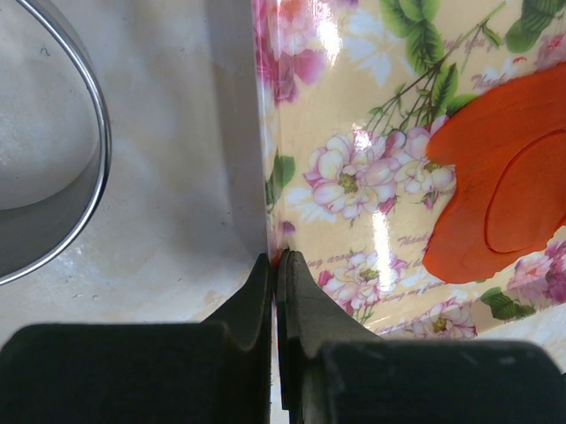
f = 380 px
Question: Is the camera closer to the floral board at [344, 116] than to the surface at [141, 66]? (yes/no)
Answer: no

Question: How far is the surface at [141, 66] from the surface at [505, 242] (cm)?
Answer: 18.1

Question: So how far away from us is the surface at [225, 115] in this picture (cm)?
Answer: 11.8

Question: is the surface at [217, 166] more distant from the lens than the surface at [5, 136]
(yes/no)
Answer: yes

